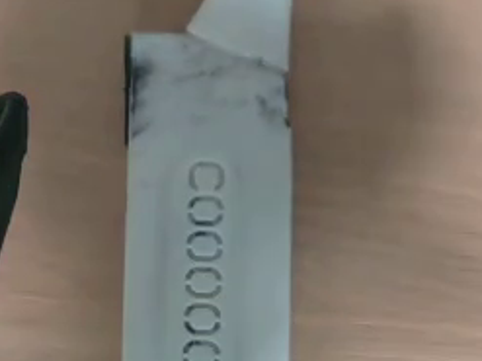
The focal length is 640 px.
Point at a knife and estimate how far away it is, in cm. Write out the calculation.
Location: (223, 303)
Opposite edges: (125, 115), (289, 121)
Size in pixels = √((289 − 125)² + (121 − 115)²) = 164 px
Real size ≈ 4.3 cm
Depth = focal length × real size ÷ size in pixels = 640 × 4.3 ÷ 164 = 16.8 cm
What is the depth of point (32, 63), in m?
0.197
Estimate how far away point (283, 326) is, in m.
0.161
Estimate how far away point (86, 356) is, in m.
0.179
